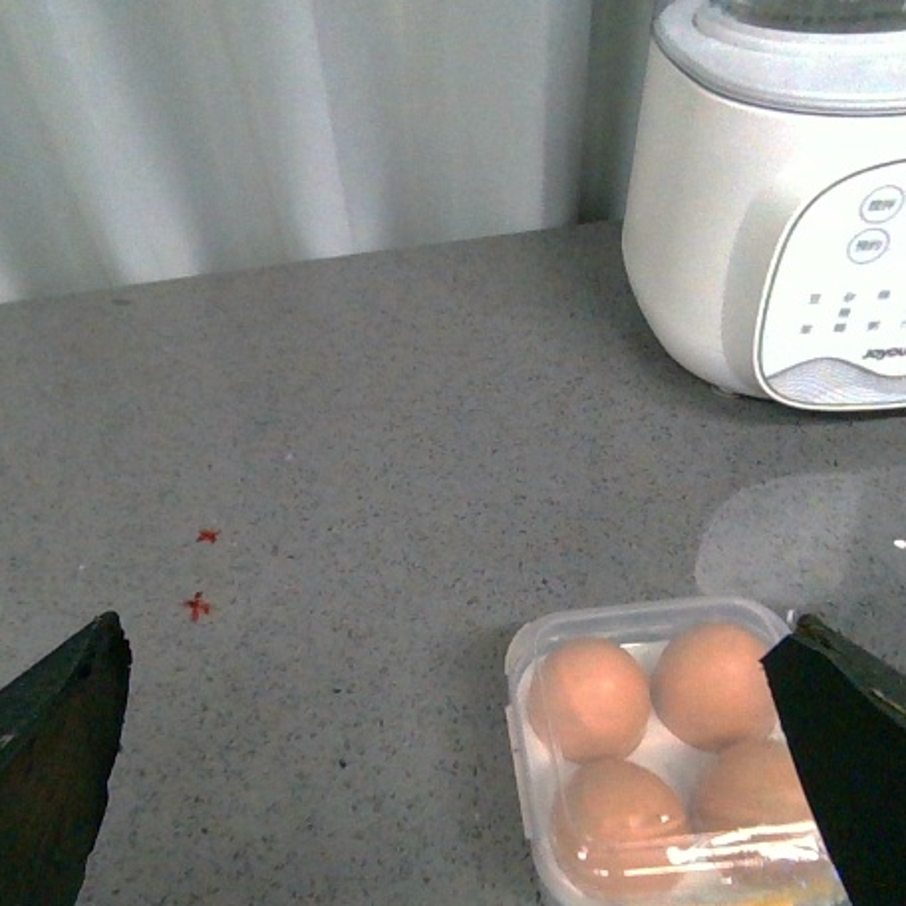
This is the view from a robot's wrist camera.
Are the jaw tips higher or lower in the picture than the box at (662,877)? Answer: higher
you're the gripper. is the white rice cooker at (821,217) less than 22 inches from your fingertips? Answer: yes
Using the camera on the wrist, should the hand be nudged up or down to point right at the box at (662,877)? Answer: down
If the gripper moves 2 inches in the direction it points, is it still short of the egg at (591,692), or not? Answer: yes
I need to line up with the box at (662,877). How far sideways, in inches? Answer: right by 2.8
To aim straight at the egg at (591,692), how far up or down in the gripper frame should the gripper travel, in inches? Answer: down by 4.9
